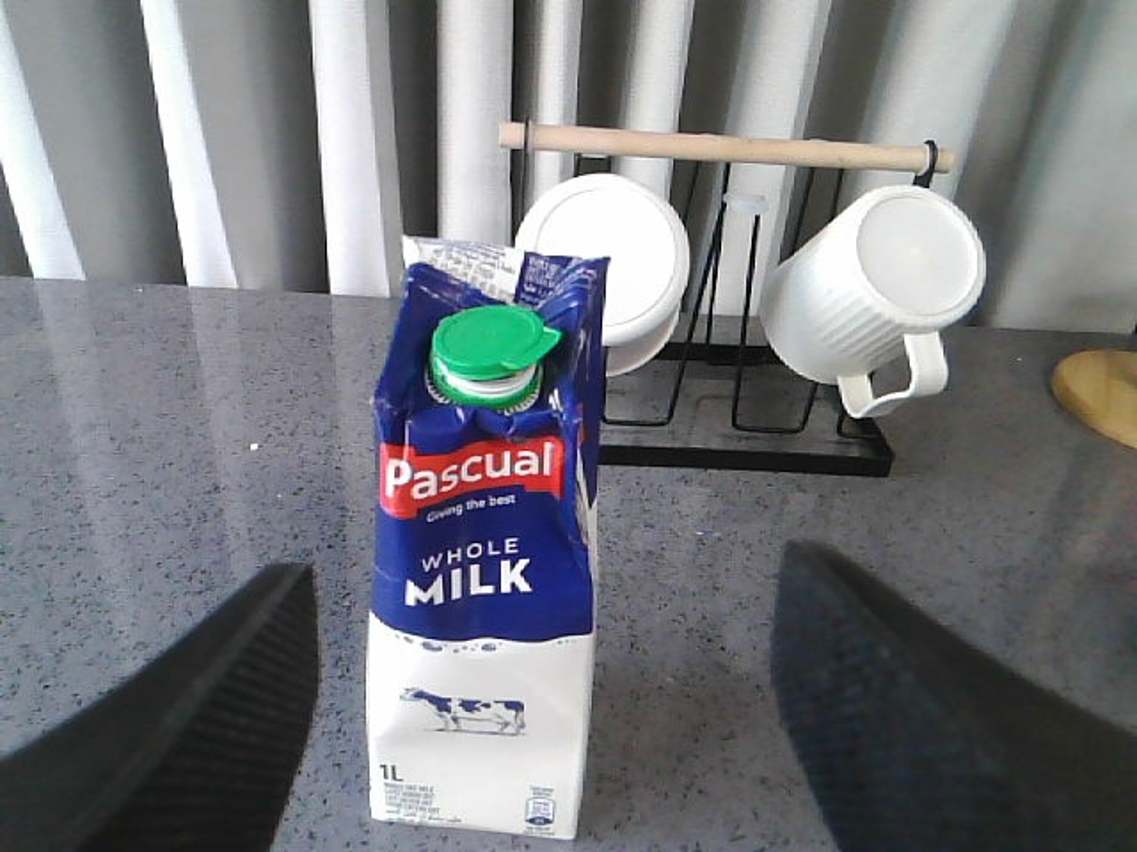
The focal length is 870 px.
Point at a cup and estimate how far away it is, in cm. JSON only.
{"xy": [894, 270], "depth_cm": 42.1}
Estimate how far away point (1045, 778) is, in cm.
6.5
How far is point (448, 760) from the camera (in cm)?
29.2
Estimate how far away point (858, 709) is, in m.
0.09
